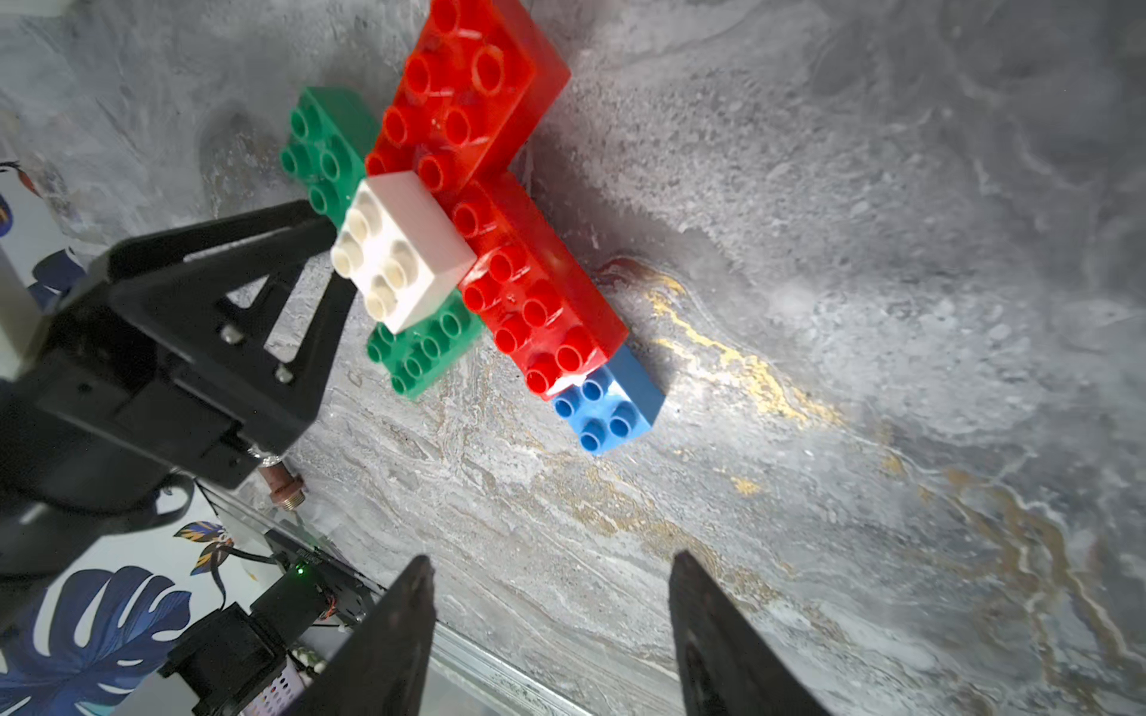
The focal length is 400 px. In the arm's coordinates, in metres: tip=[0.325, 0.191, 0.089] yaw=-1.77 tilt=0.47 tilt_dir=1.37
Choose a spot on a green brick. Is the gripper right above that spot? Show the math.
Green brick: at (336, 127)
Where the gripper would land: (629, 441)
Offset right in the picture ≈ -0.116 m
Offset up in the picture ≈ 0.091 m
Picture right, in the arm's axes = (cos(yaw), sin(yaw)) = (cos(-1.77), sin(-1.77)) = (-0.198, -0.980)
Picture up, in the arm's axes = (-sin(yaw), cos(yaw)) = (0.980, -0.198)
Move = offset right × picture right + offset up × picture up = -0.116 × (-0.198, -0.980) + 0.091 × (0.980, -0.198) = (0.112, 0.096) m
Target = tip + move = (0.325, 0.191) + (0.112, 0.096) = (0.437, 0.287) m
Length of the move = √(0.112² + 0.096²) = 0.148 m
Lined up (within 0.02 m)? 0.148 ≥ 0.02, so no
